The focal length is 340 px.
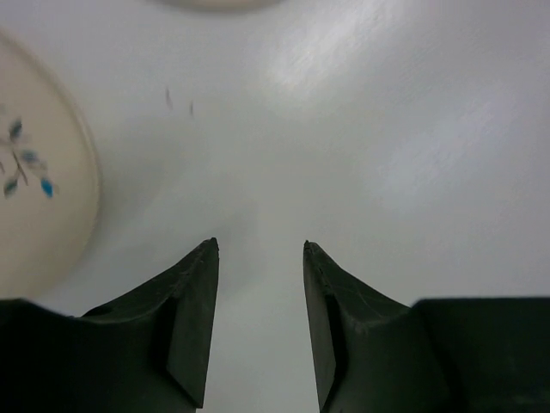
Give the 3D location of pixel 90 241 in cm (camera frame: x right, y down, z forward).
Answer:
(-13.8, 2.5, 24.7)

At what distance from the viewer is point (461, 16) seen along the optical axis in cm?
23.6

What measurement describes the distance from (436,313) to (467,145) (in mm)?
270

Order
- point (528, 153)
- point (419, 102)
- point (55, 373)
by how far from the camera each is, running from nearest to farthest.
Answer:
point (55, 373)
point (419, 102)
point (528, 153)

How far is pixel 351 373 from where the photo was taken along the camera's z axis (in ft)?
0.205

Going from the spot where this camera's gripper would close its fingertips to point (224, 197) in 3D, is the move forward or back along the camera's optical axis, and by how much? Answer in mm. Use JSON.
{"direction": "forward", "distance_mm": 101}

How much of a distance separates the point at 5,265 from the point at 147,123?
0.147m

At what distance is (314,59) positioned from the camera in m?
0.232

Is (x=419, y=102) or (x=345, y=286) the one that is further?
(x=419, y=102)

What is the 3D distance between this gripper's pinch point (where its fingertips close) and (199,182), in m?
0.114

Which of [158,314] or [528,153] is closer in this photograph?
[158,314]

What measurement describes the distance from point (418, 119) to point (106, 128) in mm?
225

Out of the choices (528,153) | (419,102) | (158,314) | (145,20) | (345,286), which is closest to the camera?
(158,314)

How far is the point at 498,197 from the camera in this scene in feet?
0.918

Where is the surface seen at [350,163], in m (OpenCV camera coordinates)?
(0.055, -0.033, 0.256)

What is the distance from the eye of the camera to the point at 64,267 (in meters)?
0.246

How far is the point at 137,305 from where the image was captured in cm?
7.7

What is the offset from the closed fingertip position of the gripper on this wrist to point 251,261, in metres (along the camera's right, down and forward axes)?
(-0.015, 0.025, 0.118)

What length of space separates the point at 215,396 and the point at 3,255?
0.204 metres

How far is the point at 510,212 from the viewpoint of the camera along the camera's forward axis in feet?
0.936

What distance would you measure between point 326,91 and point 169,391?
0.212 metres

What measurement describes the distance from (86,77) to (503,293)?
38.1cm

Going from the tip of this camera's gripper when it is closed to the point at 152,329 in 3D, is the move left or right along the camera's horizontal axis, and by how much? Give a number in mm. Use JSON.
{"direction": "left", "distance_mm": 19}

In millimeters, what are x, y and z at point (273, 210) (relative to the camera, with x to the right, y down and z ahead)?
(-3, 3, 258)

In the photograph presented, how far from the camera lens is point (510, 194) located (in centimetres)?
28.0

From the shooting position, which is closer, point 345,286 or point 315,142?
point 345,286

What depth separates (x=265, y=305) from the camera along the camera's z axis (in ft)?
0.920
